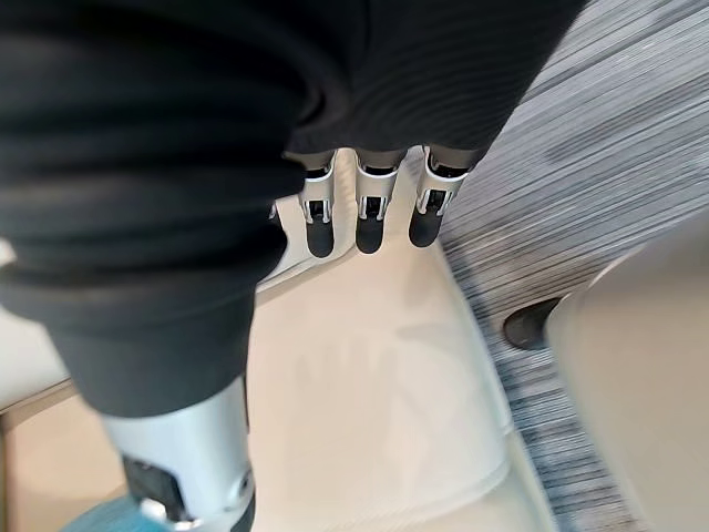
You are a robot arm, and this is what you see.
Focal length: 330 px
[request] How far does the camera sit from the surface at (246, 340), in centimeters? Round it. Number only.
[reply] 6
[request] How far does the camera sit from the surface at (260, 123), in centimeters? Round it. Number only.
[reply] 5
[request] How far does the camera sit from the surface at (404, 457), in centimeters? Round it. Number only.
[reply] 22
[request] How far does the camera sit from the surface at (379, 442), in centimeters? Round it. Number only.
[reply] 22
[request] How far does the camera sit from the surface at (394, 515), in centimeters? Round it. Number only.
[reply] 21
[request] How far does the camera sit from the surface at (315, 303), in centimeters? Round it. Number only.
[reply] 26
